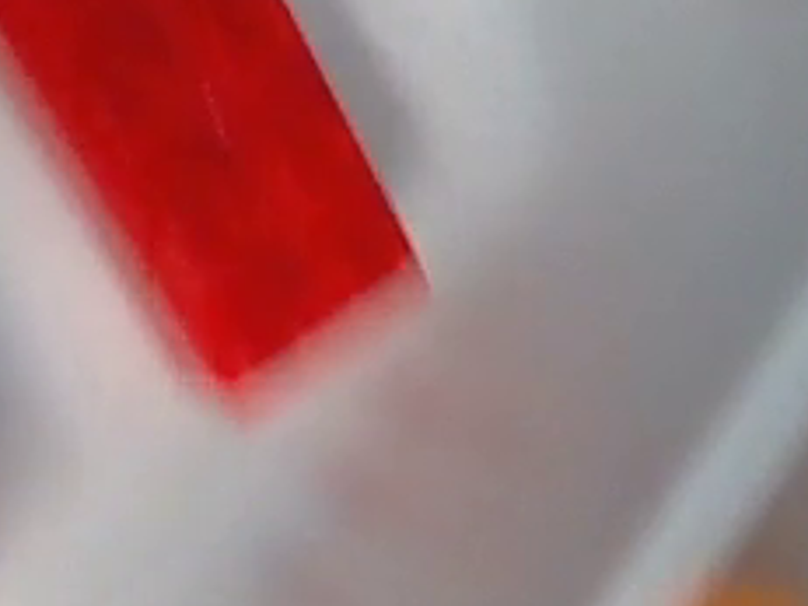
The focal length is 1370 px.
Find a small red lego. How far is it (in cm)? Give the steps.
Pixel: (134, 5)
Endpoints: (83, 163), (306, 45)
Apparent size = sqrt((306 - 83)**2 + (163 - 45)**2) = 252 px
Actual size ~ 3.0 cm
Depth = focal length * actual size / apparent size = 1370 * 3.0 / 252 = 16.3 cm
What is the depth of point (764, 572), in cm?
24.3
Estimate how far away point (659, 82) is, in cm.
17.3
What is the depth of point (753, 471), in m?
0.15
